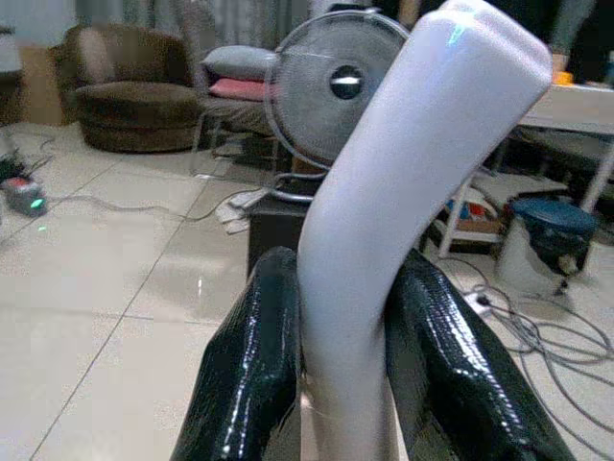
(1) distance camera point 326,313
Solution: 0.076 m
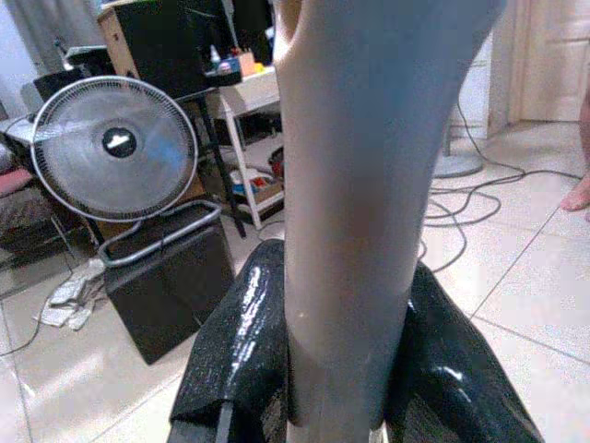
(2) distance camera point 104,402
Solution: 0.951 m
